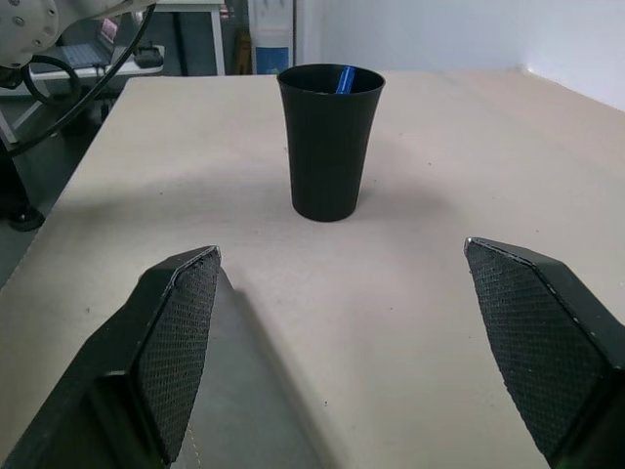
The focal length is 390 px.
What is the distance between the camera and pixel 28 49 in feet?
0.834

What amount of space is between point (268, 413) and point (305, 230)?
166 mm

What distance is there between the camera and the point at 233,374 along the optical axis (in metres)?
0.167

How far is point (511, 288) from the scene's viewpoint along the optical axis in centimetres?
8.2

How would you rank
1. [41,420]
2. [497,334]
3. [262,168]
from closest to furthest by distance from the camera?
[41,420]
[497,334]
[262,168]

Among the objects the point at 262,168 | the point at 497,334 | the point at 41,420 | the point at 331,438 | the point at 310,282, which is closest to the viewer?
the point at 41,420

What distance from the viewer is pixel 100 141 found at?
43.3 centimetres

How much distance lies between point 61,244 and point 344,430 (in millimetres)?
239

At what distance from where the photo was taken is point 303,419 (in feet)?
0.607

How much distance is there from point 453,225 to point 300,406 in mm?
197

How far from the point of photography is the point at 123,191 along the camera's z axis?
344mm

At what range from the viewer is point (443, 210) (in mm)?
329

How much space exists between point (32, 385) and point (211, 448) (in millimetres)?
118

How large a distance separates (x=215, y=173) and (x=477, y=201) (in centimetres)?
24.3

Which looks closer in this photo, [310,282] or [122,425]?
[122,425]

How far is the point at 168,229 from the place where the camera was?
29.9cm

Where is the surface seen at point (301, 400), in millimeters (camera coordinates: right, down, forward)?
(-2, 83, 193)

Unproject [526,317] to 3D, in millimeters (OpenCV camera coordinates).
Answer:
(44, 17, 76)

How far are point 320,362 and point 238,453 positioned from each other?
0.077 m

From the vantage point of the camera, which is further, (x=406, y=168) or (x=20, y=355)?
(x=406, y=168)

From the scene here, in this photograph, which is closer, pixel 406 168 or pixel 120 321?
pixel 120 321

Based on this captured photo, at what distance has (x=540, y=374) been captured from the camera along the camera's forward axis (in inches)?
2.81

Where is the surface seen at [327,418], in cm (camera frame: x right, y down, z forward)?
(1.0, 8.9, 18.5)
